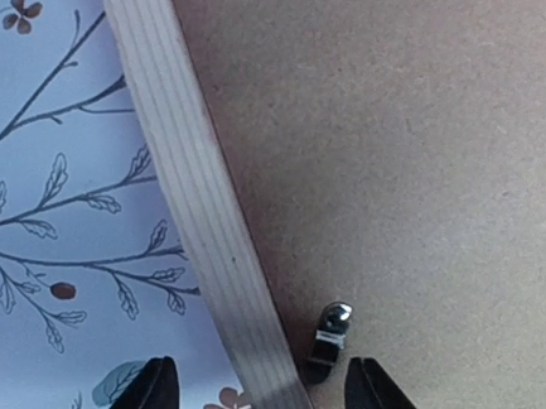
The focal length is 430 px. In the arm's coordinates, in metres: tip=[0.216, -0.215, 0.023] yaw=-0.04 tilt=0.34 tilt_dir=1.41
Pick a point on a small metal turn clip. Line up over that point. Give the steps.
Small metal turn clip: at (336, 317)
Spot straight below the gripper: (261, 365)
Error right in the picture ≈ 0.021 m
Error up in the picture ≈ 0.006 m
Picture right, in the arm's axes = (cos(yaw), sin(yaw)) = (cos(-0.04), sin(-0.04)) = (0.999, -0.040)
Picture up, in the arm's axes = (-sin(yaw), cos(yaw)) = (0.040, 0.999)
Move = error right × picture right + error up × picture up = 0.021 × (0.999, -0.040) + 0.006 × (0.040, 0.999) = (0.021, 0.005) m
Target = tip + move = (0.216, -0.215) + (0.021, 0.005) = (0.237, -0.210) m
Distance to move = √(0.021² + 0.005²) = 0.022 m
Lined up already (within 0.02 m)? 0.022 ≥ 0.02, so no
